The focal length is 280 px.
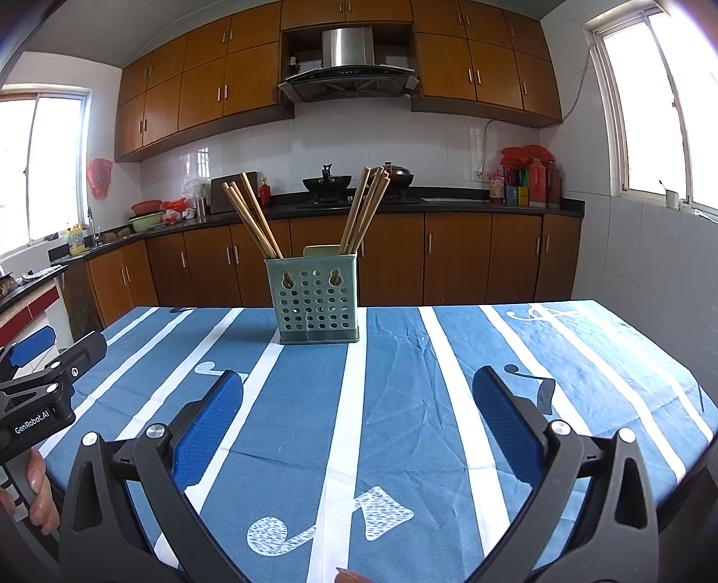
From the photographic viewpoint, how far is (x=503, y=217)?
1.460 m

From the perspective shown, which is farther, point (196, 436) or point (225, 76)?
point (225, 76)

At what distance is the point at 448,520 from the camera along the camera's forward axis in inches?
6.28

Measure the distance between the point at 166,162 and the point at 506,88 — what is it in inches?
113.18

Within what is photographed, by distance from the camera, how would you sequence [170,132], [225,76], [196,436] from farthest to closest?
1. [170,132]
2. [225,76]
3. [196,436]

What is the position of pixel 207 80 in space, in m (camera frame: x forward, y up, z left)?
(1.337, 1.529, 1.093)

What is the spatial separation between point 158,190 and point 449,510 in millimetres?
2926

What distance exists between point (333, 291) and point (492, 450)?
11.84 inches

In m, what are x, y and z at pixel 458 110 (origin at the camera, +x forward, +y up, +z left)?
(1.624, 1.332, -0.733)

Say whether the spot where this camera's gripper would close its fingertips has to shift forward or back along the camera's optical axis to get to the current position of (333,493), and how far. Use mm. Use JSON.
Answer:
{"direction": "forward", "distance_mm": 66}

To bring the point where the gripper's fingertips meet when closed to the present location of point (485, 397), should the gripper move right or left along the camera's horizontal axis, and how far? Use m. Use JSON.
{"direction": "right", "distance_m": 0.051}

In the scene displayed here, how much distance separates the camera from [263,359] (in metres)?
0.399

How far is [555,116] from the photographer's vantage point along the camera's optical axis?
53.16 inches

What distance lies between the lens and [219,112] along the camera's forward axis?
1443 millimetres

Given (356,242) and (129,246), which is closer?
(356,242)

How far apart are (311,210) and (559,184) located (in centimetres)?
178.0

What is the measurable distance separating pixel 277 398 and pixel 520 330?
42.3cm

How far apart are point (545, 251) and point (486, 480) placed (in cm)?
177.7

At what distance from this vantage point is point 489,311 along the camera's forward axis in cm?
52.5

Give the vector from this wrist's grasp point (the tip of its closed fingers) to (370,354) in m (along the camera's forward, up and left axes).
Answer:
(0.279, -0.059, -0.017)

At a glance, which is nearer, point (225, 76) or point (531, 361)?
point (531, 361)

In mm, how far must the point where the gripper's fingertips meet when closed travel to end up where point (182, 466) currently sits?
91

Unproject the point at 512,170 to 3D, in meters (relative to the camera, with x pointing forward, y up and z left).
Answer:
(1.743, 0.924, -1.176)

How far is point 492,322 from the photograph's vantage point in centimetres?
47.9

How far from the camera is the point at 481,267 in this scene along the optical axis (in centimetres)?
157.9

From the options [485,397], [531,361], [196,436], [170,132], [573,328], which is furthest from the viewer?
[170,132]

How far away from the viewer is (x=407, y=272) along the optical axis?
1608mm
